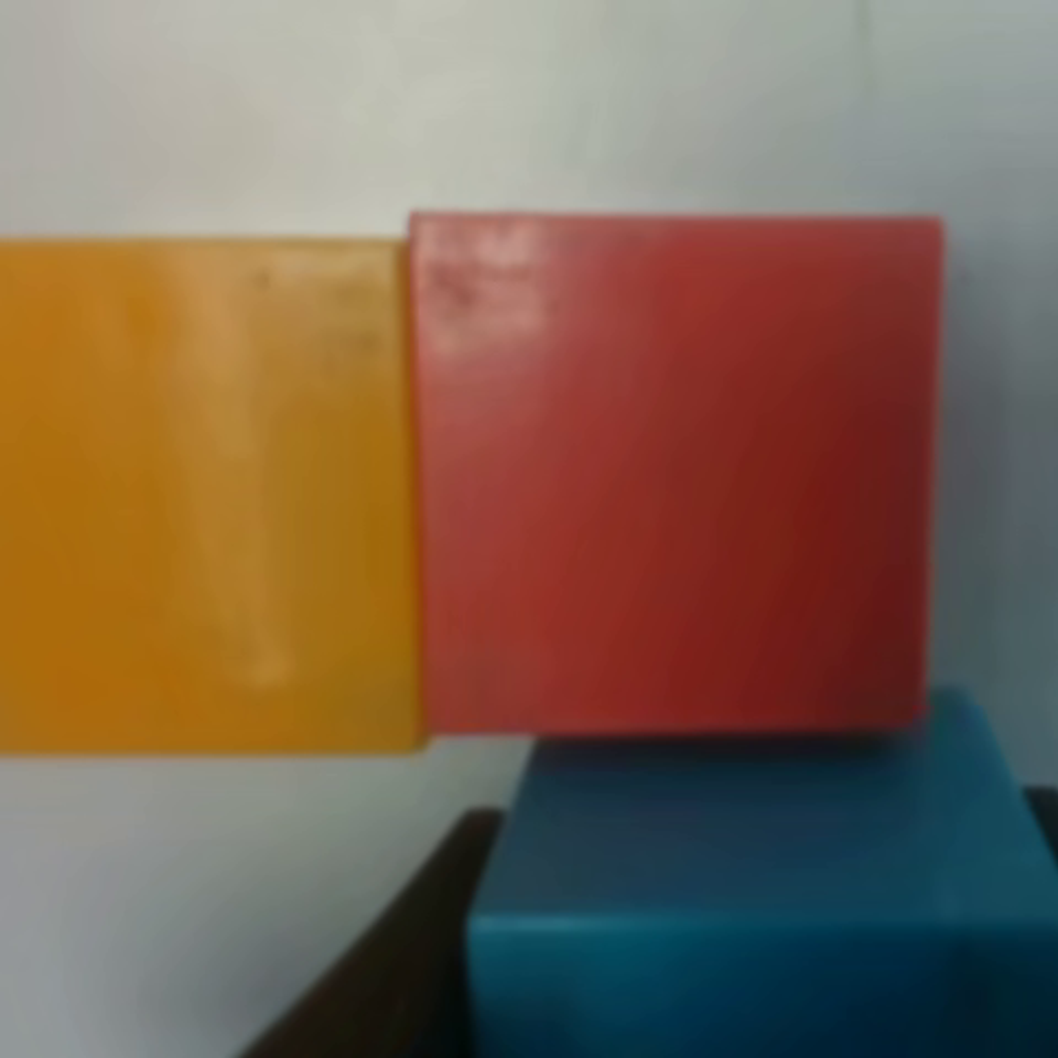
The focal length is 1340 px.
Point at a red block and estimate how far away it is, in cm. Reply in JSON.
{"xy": [679, 413], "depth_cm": 10.1}
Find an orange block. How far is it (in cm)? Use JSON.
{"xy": [208, 578], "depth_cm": 10.5}
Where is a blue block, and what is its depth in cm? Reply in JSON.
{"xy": [717, 948], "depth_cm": 9.9}
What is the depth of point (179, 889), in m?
0.148
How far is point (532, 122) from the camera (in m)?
0.132
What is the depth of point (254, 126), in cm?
13.1
